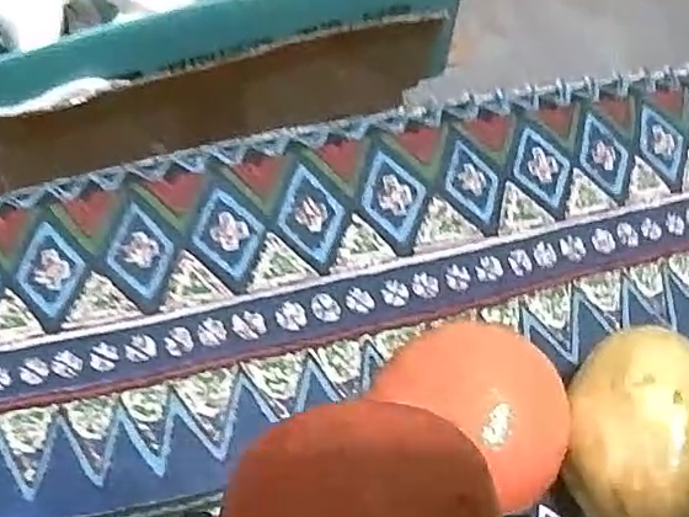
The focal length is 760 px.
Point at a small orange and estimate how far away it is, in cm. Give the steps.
Position in the image: (481, 376)
Endpoints: (416, 339), (560, 466)
Span in the image = √((560 - 416)² + (466 - 339)²) = 192 px
Real span ≈ 6.1 cm
Distance from the camera = focal length · real span / span in the image = 760 · 6.1 / 192 = 24.1 cm
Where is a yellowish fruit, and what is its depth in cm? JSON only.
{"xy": [652, 442], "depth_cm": 21.9}
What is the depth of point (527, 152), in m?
0.332
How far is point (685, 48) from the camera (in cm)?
107.7
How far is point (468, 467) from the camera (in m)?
0.109
